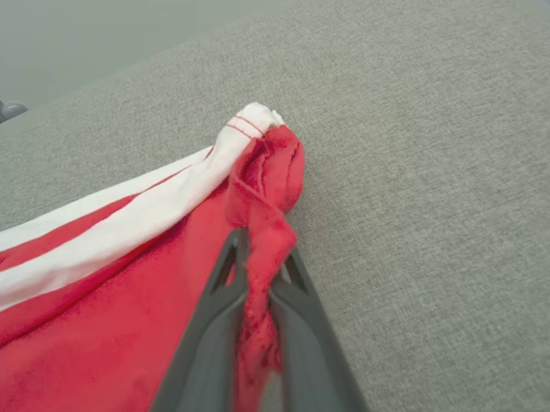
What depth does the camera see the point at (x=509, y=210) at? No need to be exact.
15 centimetres

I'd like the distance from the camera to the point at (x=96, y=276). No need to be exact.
16 centimetres

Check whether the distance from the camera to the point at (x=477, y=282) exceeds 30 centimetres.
nope

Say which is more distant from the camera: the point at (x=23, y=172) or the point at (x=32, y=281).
the point at (x=23, y=172)

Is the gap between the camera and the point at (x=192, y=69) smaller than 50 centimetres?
yep

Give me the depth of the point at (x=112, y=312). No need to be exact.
15 centimetres

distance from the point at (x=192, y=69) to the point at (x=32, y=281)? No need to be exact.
18 centimetres

